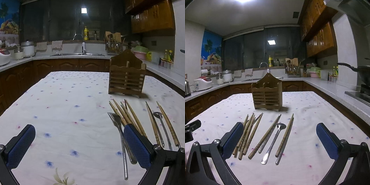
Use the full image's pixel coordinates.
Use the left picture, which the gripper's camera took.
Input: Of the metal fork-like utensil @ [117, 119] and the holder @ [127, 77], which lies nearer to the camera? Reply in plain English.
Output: The metal fork-like utensil, I think.
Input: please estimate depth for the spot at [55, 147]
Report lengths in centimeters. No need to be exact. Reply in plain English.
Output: Somewhere near 19 centimetres.
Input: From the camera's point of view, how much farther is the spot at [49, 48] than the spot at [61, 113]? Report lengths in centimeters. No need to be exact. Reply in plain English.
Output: About 145 centimetres further away.
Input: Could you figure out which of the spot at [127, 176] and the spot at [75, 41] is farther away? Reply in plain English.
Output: The spot at [75, 41] lies farther out.
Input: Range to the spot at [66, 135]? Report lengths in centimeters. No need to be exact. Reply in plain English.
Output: Approximately 22 centimetres.
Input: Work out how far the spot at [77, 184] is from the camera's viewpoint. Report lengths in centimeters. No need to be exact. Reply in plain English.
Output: It's about 12 centimetres away.
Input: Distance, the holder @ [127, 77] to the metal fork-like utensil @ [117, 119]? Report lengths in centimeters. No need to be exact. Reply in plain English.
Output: My estimate is 18 centimetres.
